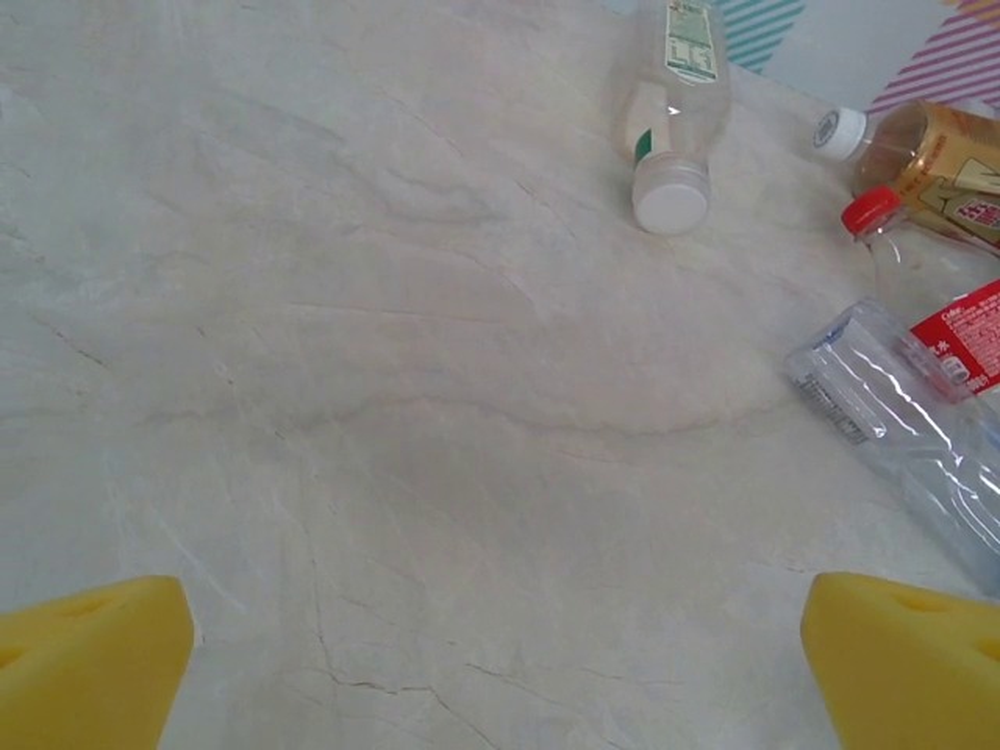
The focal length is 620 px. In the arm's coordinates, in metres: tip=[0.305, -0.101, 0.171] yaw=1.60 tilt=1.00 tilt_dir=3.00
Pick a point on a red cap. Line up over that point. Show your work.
Red cap: at (866, 214)
Going straight down, the gripper lands at: (382, 678)
Offset right in the picture ≈ 0.255 m
Offset up in the picture ≈ 0.243 m
Picture right, in the arm's axes = (cos(yaw), sin(yaw)) = (cos(1.60), sin(1.60)) = (-0.029, 1.000)
Picture up, in the arm's axes = (-sin(yaw), cos(yaw)) = (-1.000, -0.029)
Move = offset right · picture right + offset up · picture up = 0.255 · (-0.029, 1.000) + 0.243 · (-1.000, -0.029) = (-0.250, 0.248) m
Goal = tip + move = (0.305, -0.101) + (-0.250, 0.248) = (0.055, 0.147) m
Distance to move = √((-0.250)² + 0.248²) = 0.352 m
Lined up before moving (within 0.02 m)? 0.352 ≥ 0.02, so no
